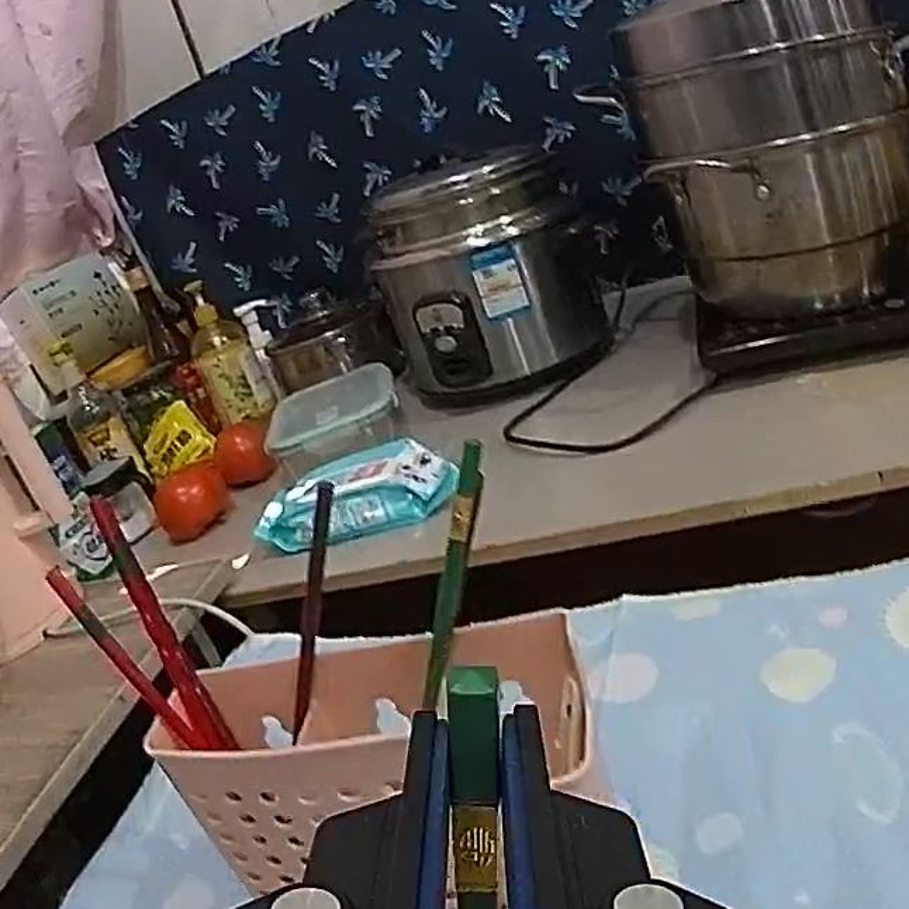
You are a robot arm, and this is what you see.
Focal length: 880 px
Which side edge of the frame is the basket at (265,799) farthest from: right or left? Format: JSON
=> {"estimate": "right"}
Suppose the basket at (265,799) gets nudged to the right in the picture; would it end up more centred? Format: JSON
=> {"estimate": "yes"}
